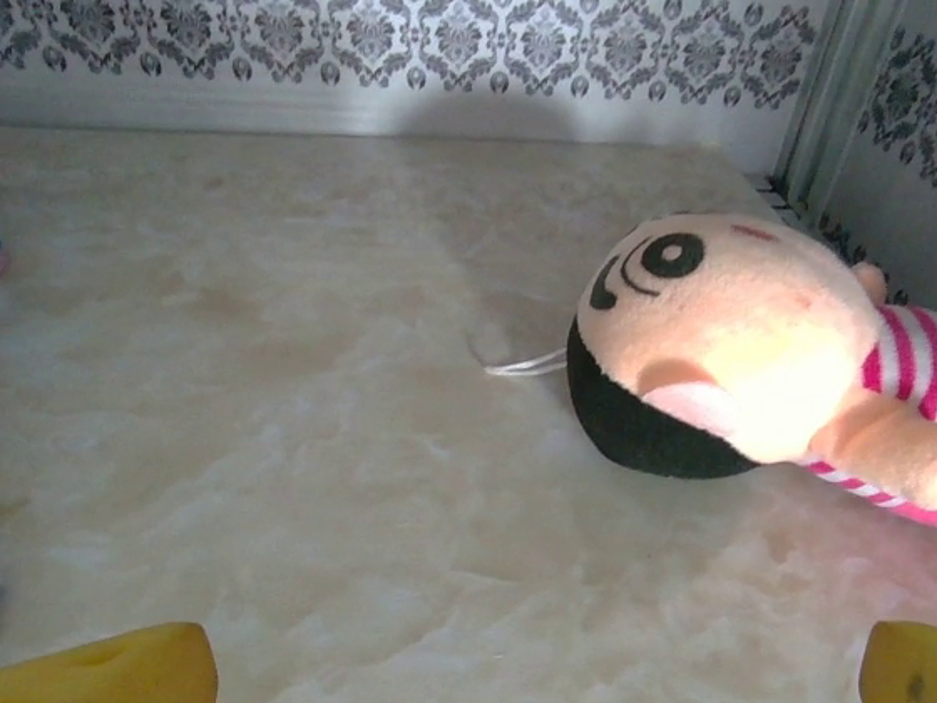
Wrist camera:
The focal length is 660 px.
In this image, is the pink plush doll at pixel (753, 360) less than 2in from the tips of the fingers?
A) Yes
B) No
B) No
